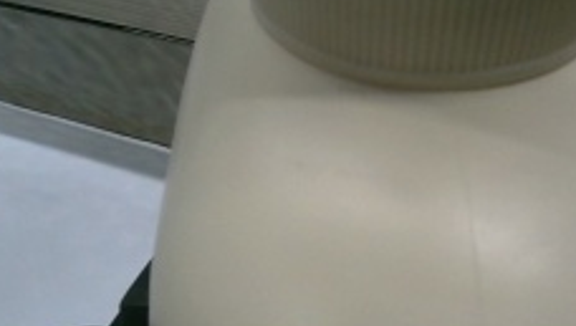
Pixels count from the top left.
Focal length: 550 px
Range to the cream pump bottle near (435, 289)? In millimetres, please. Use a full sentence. Seen from the camera, the cream pump bottle near (435, 289) lies at a depth of 58 mm.
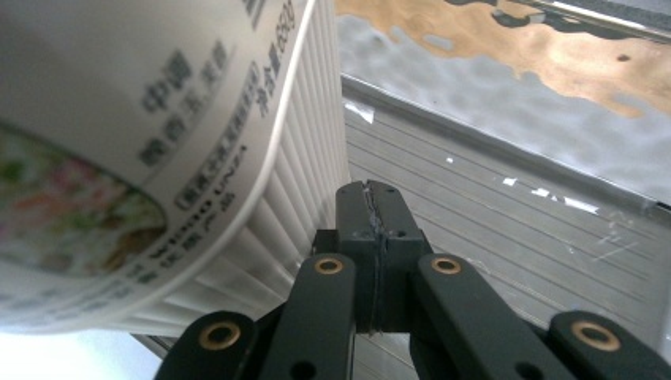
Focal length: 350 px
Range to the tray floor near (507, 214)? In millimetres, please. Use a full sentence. Seen from the camera, the tray floor near (507, 214) lies at a depth of 163 mm.
